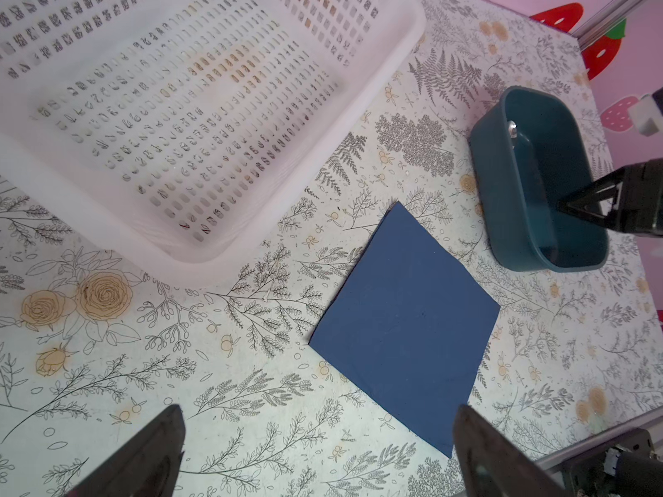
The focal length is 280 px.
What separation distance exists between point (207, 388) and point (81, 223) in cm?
16.2

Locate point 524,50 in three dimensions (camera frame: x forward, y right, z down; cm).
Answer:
(56.3, 36.8, -35.2)

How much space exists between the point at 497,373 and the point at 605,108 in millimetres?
663

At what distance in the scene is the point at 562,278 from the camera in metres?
0.46

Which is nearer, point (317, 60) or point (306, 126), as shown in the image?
point (306, 126)

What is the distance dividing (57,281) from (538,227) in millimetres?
602

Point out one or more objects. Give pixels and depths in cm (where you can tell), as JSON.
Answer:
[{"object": "napkin", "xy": [403, 327], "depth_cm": 32.4}, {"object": "white mesh basket", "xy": [332, 124]}]

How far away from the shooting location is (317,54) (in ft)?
1.19

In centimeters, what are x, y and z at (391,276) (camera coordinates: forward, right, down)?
(33.0, 6.9, 3.2)

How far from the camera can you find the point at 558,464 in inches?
14.46

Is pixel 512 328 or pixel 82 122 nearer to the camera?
pixel 82 122

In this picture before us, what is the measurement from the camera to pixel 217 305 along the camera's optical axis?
0.841 ft

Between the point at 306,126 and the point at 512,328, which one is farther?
the point at 512,328

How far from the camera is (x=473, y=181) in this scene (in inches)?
16.84

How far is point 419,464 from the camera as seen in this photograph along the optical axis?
0.30 metres

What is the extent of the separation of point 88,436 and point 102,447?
13 mm

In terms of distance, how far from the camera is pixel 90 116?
0.812ft

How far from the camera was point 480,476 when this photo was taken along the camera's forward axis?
0.255ft
